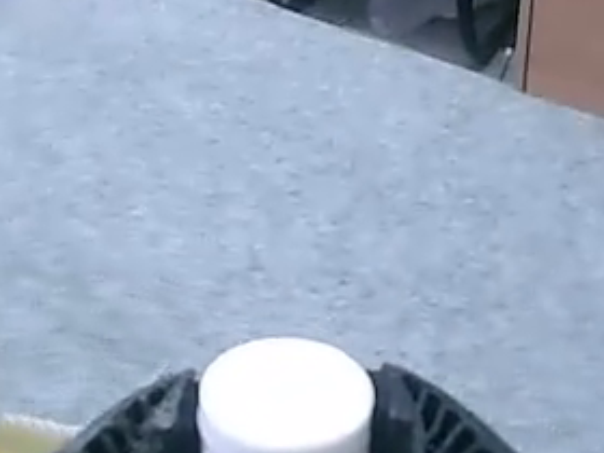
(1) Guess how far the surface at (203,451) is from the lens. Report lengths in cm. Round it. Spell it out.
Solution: Twelve centimetres
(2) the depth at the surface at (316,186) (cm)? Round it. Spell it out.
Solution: Fifty-nine centimetres
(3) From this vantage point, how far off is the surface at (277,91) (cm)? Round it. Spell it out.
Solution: Sixty-seven centimetres
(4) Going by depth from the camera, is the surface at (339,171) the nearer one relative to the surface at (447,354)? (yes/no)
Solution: No
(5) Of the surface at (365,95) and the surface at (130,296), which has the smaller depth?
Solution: The surface at (130,296)
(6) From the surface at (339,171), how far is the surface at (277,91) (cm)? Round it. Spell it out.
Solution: Ten centimetres
